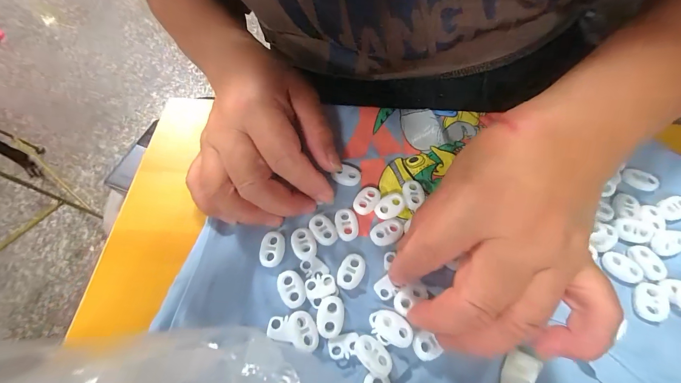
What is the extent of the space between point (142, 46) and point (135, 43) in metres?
0.031

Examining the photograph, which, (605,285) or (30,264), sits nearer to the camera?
(605,285)

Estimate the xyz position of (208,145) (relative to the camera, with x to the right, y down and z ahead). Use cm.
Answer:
(-8.2, -2.9, 18.3)

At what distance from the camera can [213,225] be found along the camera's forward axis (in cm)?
19.2

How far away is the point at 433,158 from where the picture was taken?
0.751 ft

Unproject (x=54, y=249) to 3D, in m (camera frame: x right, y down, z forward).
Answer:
(-0.714, 0.144, 0.737)

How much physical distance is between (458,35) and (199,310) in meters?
0.241

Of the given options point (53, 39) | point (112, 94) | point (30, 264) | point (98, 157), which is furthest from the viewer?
point (53, 39)

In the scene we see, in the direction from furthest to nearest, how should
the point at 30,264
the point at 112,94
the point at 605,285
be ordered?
the point at 112,94
the point at 30,264
the point at 605,285

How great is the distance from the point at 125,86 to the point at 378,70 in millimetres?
1081

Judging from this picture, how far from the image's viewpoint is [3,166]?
821 millimetres

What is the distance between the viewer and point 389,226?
7.68 inches

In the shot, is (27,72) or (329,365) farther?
(27,72)

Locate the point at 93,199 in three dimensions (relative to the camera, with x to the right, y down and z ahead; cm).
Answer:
(-66.0, 2.2, 79.0)

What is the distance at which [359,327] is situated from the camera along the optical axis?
0.561 ft

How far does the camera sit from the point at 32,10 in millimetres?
1216

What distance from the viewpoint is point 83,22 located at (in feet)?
3.761

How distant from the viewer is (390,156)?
0.739ft

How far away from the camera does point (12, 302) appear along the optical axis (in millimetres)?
682

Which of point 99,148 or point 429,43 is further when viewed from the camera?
point 99,148

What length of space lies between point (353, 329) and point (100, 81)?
4.130 feet

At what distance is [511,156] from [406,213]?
0.084 meters

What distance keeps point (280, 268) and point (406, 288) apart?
0.258 ft
